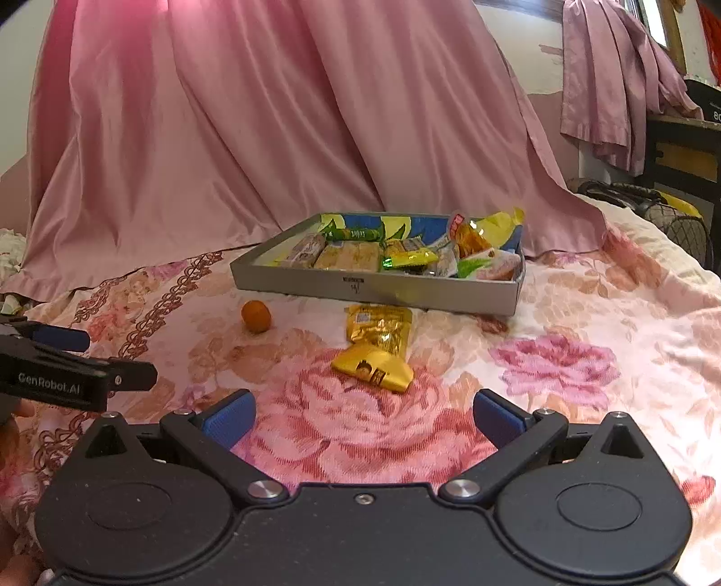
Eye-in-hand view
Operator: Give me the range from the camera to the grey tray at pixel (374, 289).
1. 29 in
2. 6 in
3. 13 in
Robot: 3.
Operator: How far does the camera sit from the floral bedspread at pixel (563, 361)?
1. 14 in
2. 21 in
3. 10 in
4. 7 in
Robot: 3.
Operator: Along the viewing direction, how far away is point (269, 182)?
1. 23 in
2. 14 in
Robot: 1.
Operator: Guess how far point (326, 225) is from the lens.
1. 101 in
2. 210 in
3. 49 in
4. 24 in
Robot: 4.
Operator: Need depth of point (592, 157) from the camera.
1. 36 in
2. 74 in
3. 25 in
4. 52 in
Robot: 3.
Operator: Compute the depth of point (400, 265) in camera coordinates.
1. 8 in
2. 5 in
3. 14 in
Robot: 3.
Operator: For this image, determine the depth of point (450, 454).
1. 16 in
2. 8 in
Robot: 2.
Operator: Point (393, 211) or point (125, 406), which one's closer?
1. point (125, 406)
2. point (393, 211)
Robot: 1.
